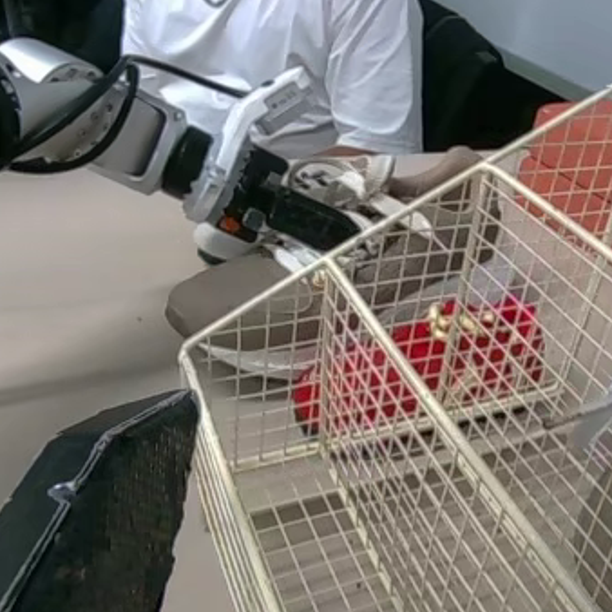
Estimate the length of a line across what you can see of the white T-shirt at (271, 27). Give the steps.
Actual size: about 38.6 cm
Endpoints: (122, 27), (420, 27)
Size in the image = 420 - 122 = 298 px
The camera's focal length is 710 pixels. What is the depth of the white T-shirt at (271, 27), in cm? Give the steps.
Depth = focal length * actual size / size in the image = 710 * 38.6 / 298 = 92.0 cm
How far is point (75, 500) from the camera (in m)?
0.066
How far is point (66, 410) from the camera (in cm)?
40.0
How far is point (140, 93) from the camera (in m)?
0.397
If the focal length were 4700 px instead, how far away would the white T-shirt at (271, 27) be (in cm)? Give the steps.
Depth = focal length * actual size / size in the image = 4700 * 38.6 / 298 = 608.8 cm
